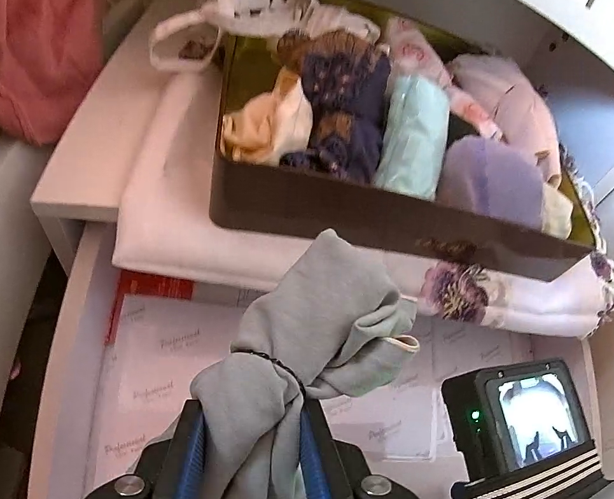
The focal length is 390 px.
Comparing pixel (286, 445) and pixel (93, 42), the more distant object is pixel (93, 42).
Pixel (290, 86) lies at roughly 9.4 inches from the camera.
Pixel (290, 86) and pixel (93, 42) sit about 7.3 inches from each other.
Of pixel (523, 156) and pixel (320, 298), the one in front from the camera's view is pixel (320, 298).
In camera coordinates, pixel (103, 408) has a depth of 9.4 inches.
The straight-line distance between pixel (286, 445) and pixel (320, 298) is 1.9 inches.
